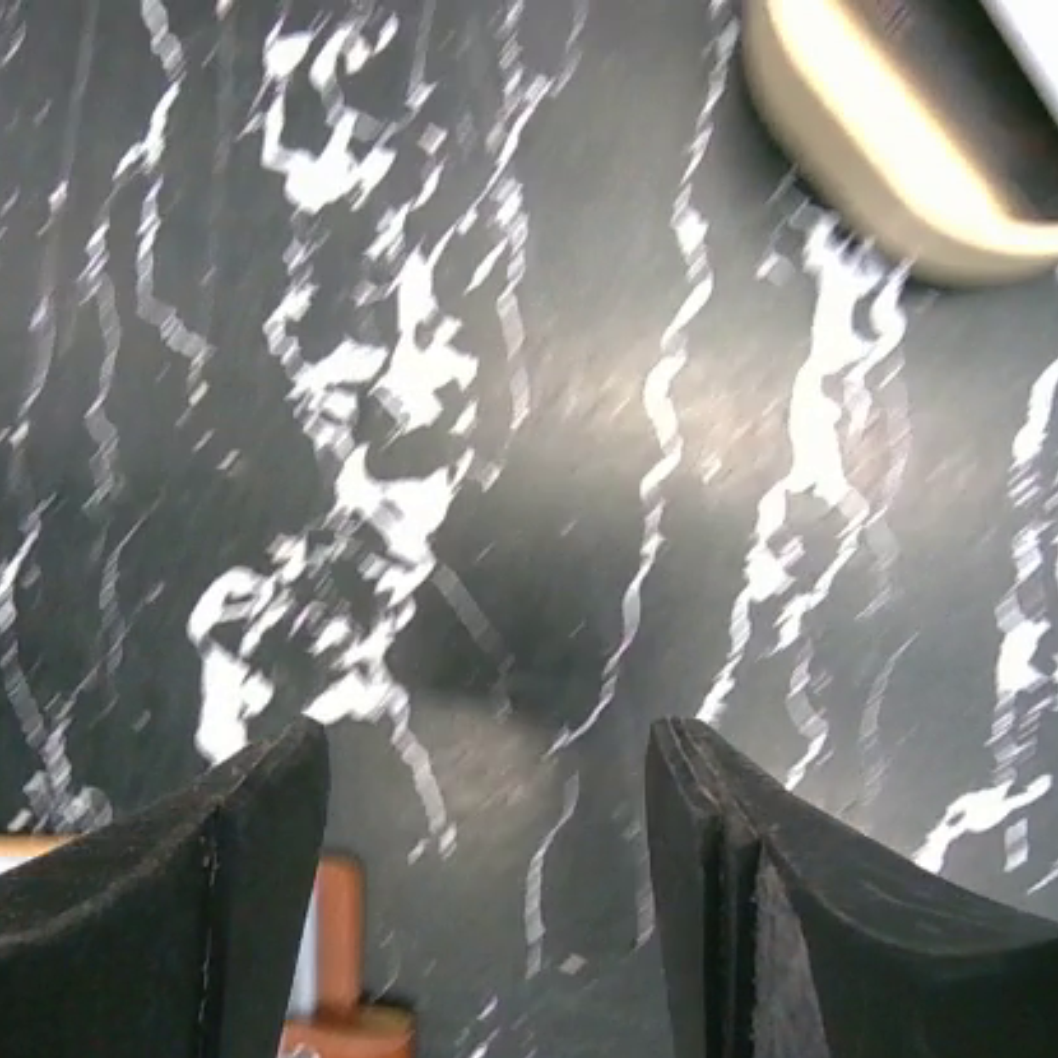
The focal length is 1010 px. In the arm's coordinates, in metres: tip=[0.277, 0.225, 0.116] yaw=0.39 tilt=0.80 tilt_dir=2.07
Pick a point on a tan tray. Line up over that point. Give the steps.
Tan tray: pixel (834, 95)
Going straight down, the gripper lands at: (542, 652)
Offset right in the image ≈ 0.061 m
Offset up in the image ≈ 0.115 m
Image right, in the arm's axes = (cos(yaw), sin(yaw)) = (cos(0.39), sin(0.39)) = (0.925, 0.380)
Image up, in the arm's axes = (-sin(yaw), cos(yaw)) = (-0.380, 0.925)
Move = offset right * image right + offset up * image up = 0.061 * (0.925, 0.380) + 0.115 * (-0.380, 0.925) = (0.013, 0.130) m
New position = tip + move = (0.277, 0.225) + (0.013, 0.130) = (0.290, 0.355) m
Distance to move = sqrt(0.013^2 + 0.130^2) = 0.131 m
Lined up to begin with (within 0.02 m)? 0.131 >= 0.02, so no
